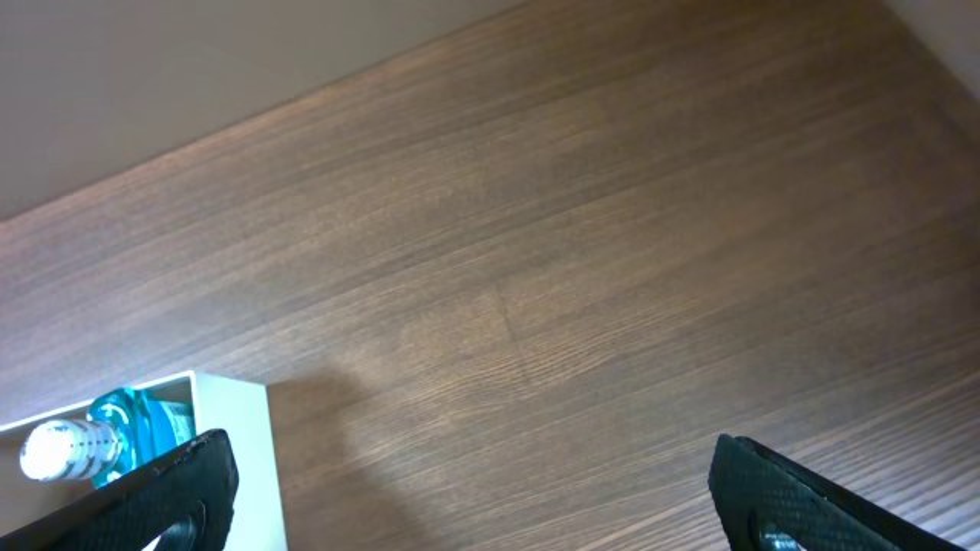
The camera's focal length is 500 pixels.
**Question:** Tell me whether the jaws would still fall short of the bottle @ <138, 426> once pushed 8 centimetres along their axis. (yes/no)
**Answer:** Yes.

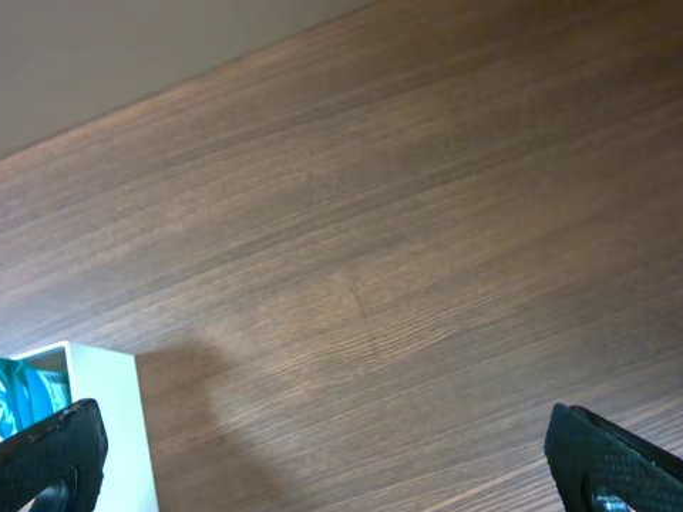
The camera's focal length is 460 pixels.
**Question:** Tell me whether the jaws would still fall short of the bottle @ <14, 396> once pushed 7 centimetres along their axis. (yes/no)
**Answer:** Yes.

